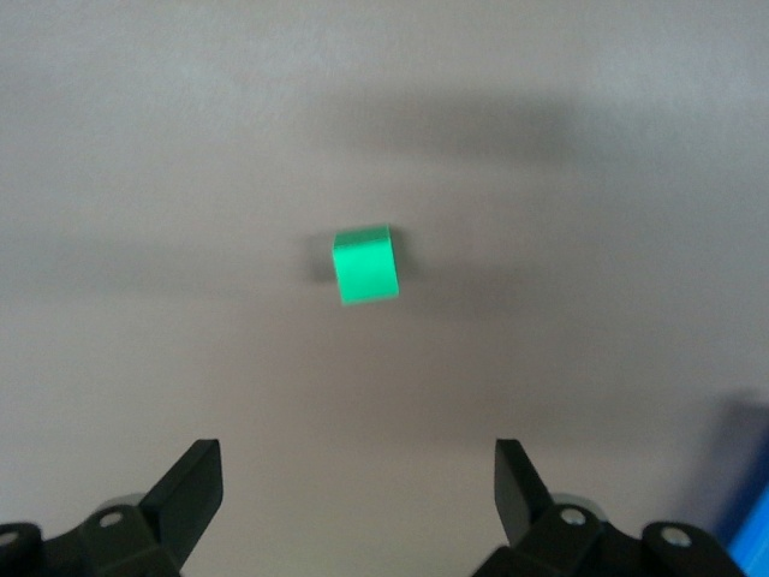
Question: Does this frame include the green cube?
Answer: Yep

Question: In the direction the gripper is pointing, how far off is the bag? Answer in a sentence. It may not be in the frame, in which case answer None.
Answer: None

